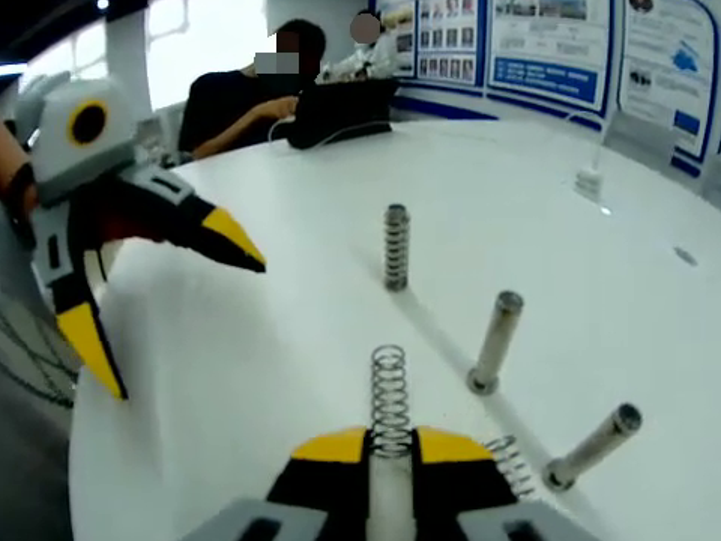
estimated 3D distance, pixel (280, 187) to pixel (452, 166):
0.246 metres
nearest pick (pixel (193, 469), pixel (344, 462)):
pixel (344, 462)
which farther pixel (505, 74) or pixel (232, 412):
pixel (505, 74)
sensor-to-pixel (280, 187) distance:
0.392 metres
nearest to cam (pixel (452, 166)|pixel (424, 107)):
pixel (452, 166)
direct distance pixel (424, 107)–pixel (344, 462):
3.907 metres
